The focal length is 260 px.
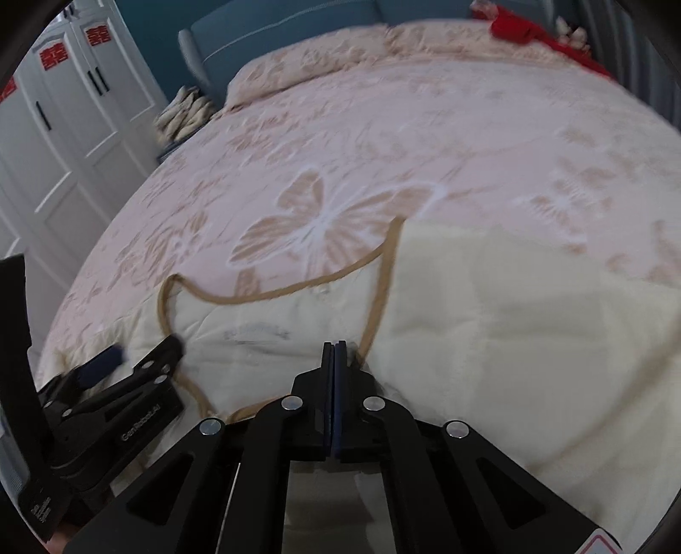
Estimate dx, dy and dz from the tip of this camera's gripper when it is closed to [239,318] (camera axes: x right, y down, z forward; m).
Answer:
(-0.061, -0.017, 0.018)

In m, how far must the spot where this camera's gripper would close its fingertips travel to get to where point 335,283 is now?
0.04

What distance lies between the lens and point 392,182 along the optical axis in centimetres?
17.9

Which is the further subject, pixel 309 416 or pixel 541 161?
pixel 541 161

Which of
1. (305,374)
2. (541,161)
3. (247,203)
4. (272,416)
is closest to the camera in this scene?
(272,416)

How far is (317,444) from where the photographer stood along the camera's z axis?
0.06 metres

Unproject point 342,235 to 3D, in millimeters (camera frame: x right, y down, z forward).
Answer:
(0, -31, 161)

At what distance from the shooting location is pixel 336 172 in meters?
0.21

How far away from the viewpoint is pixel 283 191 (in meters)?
0.22

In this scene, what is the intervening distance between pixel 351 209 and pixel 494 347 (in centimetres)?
12.5

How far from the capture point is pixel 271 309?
14.3cm

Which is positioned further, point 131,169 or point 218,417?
point 131,169

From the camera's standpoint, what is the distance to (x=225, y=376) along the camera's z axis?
126mm

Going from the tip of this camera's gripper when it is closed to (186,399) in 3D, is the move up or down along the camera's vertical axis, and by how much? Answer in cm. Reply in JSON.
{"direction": "down", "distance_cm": 2.9}

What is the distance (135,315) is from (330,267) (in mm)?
199

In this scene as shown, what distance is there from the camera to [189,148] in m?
0.62

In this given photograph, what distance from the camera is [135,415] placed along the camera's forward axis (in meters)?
0.09

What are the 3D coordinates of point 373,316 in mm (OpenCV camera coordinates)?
(14, 13, 114)

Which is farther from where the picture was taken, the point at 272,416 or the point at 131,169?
the point at 131,169

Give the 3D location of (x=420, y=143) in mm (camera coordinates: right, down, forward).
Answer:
(70, -128, 205)

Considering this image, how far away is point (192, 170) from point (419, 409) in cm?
53.3

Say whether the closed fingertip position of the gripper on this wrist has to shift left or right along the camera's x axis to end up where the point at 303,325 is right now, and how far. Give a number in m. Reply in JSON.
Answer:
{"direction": "left", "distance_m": 0.020}

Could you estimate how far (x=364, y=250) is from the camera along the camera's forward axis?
147 mm

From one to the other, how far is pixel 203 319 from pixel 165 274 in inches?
3.90

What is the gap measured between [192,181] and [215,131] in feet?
1.31

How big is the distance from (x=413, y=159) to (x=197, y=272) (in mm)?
198

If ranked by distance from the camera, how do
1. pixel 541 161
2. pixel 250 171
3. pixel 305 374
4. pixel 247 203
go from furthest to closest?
pixel 250 171
pixel 247 203
pixel 541 161
pixel 305 374
